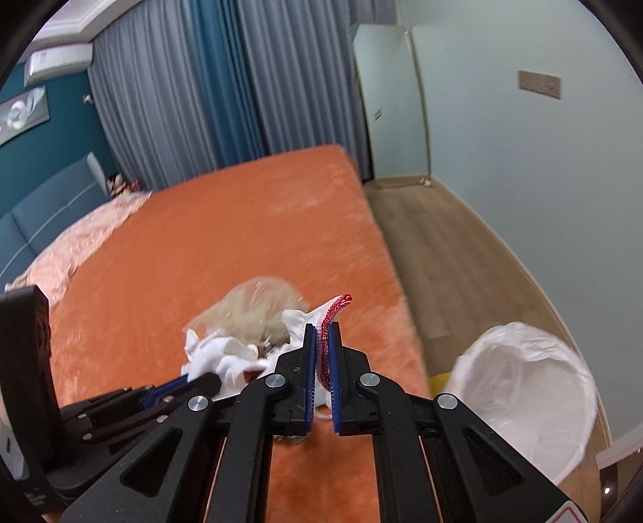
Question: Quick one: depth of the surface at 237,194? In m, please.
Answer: ~0.971 m

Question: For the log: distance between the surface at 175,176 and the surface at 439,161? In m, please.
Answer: ~2.212 m

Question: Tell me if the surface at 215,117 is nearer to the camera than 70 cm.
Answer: nope

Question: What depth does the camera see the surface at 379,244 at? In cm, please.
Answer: ~57.0 cm

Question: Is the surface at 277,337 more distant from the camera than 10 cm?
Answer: yep

